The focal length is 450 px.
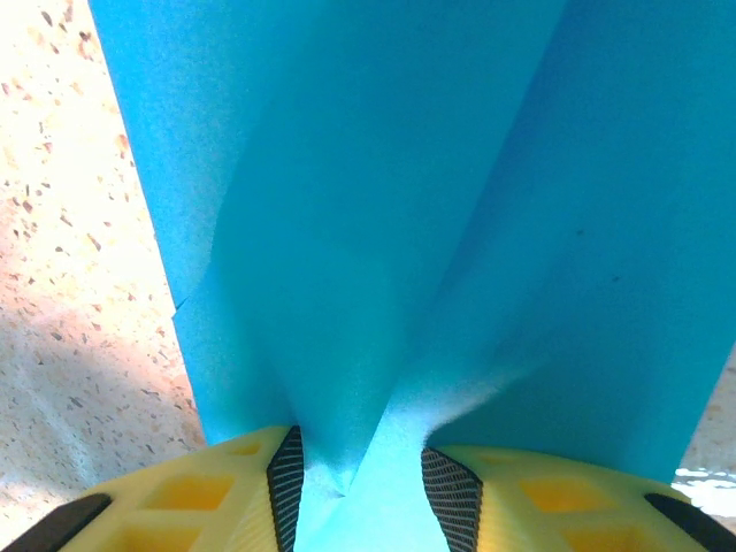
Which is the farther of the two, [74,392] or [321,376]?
[74,392]

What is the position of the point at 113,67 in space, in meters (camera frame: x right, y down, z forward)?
(-0.044, -0.037, 0.077)

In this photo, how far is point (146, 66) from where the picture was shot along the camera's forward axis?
0.242ft

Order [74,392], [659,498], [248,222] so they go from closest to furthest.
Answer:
1. [659,498]
2. [248,222]
3. [74,392]

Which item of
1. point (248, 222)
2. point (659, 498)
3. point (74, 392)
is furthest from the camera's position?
point (74, 392)

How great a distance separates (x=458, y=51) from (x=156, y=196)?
62mm

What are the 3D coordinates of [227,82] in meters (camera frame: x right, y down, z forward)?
(-0.022, -0.031, 0.070)

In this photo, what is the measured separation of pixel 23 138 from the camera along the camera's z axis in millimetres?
94

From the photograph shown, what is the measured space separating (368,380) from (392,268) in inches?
0.96

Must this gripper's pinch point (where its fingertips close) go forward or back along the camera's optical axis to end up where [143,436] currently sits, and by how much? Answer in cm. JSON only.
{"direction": "forward", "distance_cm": 4.0}

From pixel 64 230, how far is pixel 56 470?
0.406 ft

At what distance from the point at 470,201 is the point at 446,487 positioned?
0.055 m

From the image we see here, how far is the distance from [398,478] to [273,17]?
0.285 ft

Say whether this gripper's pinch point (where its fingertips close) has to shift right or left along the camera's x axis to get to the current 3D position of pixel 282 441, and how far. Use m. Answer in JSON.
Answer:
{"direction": "left", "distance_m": 0.017}

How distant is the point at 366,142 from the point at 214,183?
0.031 meters

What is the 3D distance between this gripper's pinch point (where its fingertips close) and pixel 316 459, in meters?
0.017

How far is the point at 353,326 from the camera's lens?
0.079m

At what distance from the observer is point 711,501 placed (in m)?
0.070

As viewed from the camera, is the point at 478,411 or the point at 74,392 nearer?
the point at 478,411

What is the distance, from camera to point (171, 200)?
0.280 ft

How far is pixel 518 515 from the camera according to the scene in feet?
0.188

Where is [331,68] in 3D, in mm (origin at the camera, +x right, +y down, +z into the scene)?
(-5, -30, 63)

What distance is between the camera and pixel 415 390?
0.265 feet

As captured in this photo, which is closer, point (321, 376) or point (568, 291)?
point (568, 291)

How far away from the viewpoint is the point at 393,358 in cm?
7.9

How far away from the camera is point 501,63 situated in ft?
0.179

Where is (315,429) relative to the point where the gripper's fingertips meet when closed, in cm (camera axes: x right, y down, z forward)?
(-1.3, -0.3, 0.3)
